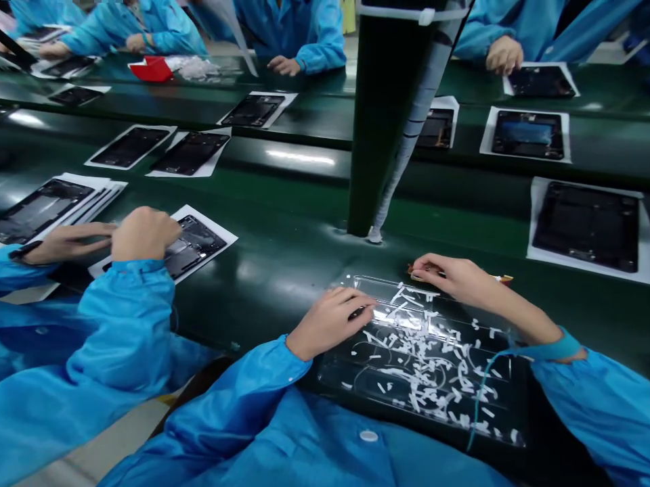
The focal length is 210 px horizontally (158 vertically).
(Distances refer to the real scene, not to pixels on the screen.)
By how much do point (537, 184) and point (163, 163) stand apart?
3.340 feet

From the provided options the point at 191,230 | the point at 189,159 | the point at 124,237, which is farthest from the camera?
the point at 189,159

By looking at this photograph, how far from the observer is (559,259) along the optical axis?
1.336ft

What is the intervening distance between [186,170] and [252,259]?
446 millimetres

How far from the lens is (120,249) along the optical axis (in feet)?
0.948

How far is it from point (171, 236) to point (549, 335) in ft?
1.786

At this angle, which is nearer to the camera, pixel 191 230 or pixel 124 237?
pixel 124 237

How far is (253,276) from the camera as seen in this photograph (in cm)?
43.8

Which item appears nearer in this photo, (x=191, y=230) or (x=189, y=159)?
(x=191, y=230)

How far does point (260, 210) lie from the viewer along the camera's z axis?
494 mm

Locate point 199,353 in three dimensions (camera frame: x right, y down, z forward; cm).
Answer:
(-32.0, 37.3, 52.6)

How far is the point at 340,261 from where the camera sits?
0.425 meters

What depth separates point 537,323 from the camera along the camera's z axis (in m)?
0.245

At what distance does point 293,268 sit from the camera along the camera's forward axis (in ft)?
1.431

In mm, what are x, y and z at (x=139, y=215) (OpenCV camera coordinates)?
(-288, -58, 321)

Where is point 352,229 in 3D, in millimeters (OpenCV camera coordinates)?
(55, -36, 424)

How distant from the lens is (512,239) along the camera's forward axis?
43.2 centimetres

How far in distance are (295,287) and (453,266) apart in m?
0.273

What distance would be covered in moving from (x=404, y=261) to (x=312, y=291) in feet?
0.648

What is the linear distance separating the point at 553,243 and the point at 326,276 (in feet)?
1.504

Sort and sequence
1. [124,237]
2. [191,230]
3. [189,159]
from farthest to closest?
[189,159], [191,230], [124,237]

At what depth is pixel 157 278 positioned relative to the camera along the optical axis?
304 millimetres
